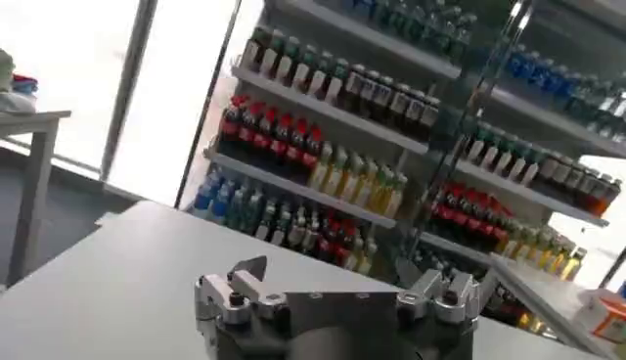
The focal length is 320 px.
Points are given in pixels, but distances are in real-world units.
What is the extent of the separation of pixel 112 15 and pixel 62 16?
0.903 ft

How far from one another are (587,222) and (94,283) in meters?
2.01

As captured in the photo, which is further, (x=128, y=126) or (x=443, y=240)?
(x=128, y=126)

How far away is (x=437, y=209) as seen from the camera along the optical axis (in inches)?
57.72

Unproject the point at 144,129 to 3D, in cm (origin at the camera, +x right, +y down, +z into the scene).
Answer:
(-101.7, -32.7, 192.6)

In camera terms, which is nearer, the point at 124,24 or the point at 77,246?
the point at 77,246

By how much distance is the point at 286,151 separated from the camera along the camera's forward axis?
1.37m

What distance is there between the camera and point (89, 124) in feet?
6.33

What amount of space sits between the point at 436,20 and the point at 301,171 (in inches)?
33.28

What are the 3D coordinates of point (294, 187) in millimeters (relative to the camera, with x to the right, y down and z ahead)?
(-81, 13, 1384)

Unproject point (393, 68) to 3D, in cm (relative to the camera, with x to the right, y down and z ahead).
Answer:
(37.9, -54.7, 153.1)

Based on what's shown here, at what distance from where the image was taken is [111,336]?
1.109 ft

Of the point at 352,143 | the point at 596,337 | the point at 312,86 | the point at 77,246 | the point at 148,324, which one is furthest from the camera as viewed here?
the point at 352,143

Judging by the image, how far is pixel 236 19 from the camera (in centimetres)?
114.3

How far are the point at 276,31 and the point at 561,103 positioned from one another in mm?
1313

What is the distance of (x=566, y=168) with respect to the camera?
1.49m

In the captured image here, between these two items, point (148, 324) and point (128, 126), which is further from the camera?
point (128, 126)

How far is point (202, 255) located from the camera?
0.54m

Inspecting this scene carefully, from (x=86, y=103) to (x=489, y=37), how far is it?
7.014ft

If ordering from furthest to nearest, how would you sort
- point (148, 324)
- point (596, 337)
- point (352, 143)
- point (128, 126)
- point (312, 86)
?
point (128, 126) → point (352, 143) → point (312, 86) → point (596, 337) → point (148, 324)

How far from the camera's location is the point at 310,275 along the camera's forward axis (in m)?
0.61

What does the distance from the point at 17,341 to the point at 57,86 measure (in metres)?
2.12

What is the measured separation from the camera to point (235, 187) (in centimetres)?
150.7
